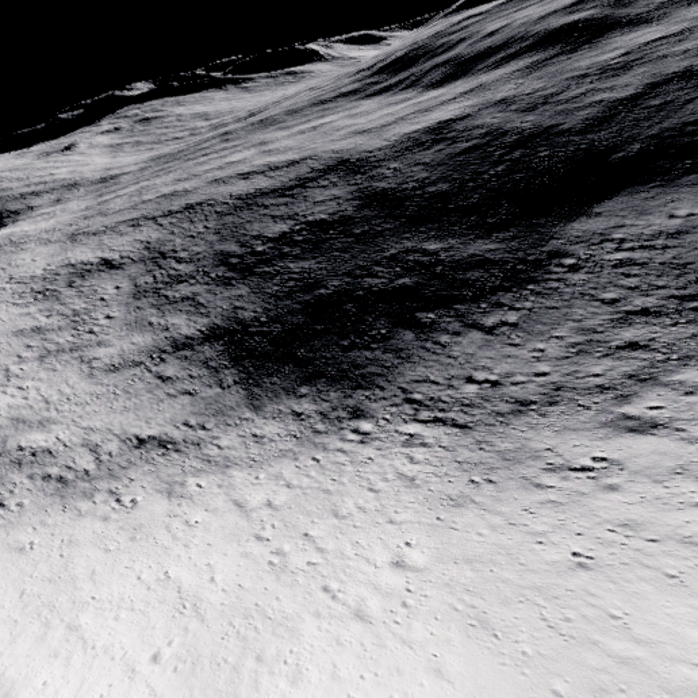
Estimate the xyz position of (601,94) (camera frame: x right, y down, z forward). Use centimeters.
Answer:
(3401, -3459, 5958)

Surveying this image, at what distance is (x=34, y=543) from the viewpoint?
26.4m

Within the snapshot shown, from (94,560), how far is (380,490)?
1724 centimetres

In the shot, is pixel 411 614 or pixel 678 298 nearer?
pixel 411 614

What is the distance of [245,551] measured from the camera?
23.3 m

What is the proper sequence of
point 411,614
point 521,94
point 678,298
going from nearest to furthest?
point 411,614 → point 678,298 → point 521,94

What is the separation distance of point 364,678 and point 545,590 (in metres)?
7.69

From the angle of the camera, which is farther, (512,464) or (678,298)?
(678,298)

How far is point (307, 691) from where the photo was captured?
15.2 m

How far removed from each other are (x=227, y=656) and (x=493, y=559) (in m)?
11.8

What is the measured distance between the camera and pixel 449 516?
892 inches

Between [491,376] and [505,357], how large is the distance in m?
2.11

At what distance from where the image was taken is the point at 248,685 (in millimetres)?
15764

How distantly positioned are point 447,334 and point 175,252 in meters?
45.1

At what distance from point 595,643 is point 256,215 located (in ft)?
214

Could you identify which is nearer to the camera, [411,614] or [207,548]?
[411,614]

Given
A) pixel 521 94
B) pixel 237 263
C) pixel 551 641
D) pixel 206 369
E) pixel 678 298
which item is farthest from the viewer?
pixel 521 94

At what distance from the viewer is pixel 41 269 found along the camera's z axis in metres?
65.5

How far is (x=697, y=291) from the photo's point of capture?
1164 inches

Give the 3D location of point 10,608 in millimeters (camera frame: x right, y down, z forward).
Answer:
(-17592, 13399, 21901)

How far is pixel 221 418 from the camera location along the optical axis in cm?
3662

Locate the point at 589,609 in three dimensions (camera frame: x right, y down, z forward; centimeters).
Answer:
(864, 938, 1615)

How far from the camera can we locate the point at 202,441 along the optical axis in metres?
34.6
